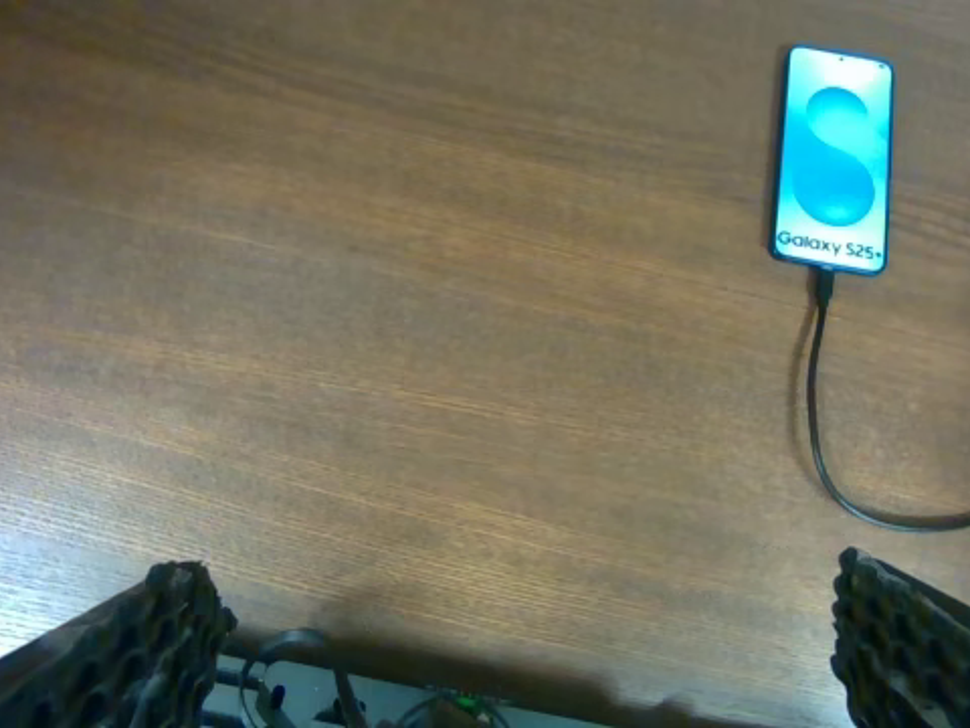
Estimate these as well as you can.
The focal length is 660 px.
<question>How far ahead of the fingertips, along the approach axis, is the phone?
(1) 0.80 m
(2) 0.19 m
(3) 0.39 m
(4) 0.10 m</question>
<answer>3</answer>
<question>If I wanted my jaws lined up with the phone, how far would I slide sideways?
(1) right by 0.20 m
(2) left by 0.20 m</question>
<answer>1</answer>
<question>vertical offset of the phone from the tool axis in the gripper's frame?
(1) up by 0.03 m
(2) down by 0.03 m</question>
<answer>1</answer>
